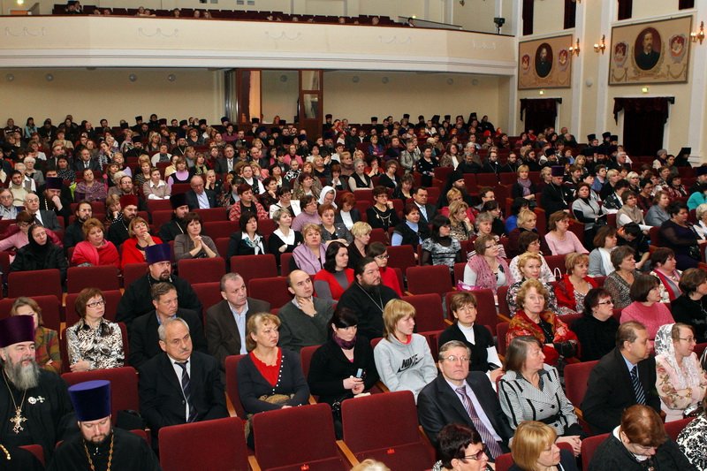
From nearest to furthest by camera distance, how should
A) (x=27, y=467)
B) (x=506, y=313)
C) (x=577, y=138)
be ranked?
(x=27, y=467), (x=506, y=313), (x=577, y=138)

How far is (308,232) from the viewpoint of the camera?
6.74 meters

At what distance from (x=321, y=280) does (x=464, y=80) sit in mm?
16889

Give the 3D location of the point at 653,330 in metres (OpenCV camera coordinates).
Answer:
(2.25, 0.72, 5.34)

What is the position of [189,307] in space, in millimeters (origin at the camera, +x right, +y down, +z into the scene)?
(-1278, 558, 5555)

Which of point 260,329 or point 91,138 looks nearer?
point 260,329

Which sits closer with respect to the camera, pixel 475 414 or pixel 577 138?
pixel 475 414

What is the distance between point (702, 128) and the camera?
14.6 meters

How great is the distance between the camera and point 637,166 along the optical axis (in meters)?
14.0

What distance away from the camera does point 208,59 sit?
16844 millimetres

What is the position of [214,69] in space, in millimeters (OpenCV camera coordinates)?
(-3587, -4282, 18359)

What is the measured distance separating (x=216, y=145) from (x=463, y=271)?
7.07m

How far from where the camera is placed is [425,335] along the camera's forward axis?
5.20m

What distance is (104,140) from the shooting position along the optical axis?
1279 cm

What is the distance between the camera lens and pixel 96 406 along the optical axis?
10.8 ft

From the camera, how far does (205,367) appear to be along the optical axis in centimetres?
437

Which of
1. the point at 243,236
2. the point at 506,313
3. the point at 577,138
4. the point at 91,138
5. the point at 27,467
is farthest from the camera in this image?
the point at 577,138

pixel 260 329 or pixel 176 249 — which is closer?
pixel 260 329

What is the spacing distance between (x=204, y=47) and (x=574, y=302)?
1306 centimetres

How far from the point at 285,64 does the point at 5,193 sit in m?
10.3

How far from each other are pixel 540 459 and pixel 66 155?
1026 centimetres

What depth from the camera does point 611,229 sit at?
22.3 feet

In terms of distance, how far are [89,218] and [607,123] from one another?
13.5m
